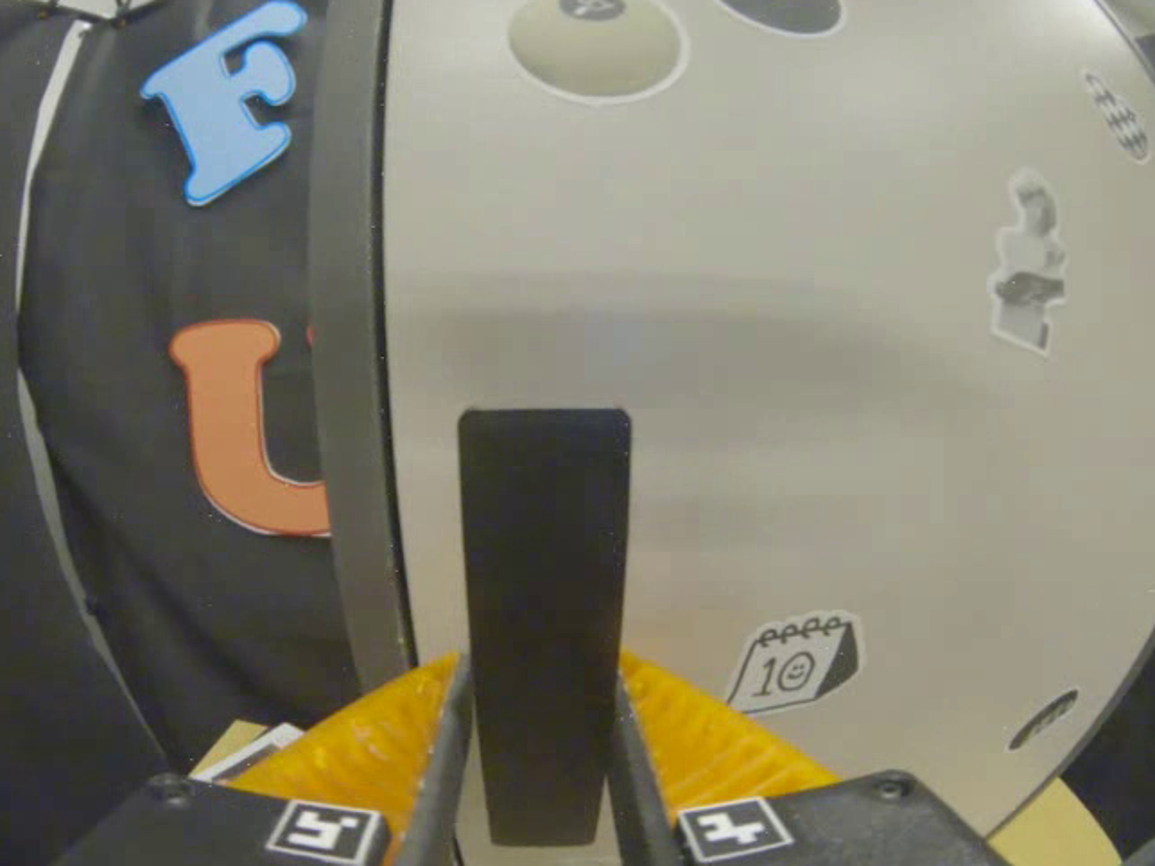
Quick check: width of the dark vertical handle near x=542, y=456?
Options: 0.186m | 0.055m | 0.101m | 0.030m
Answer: 0.030m
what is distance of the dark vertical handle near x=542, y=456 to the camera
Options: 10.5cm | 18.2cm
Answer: 10.5cm
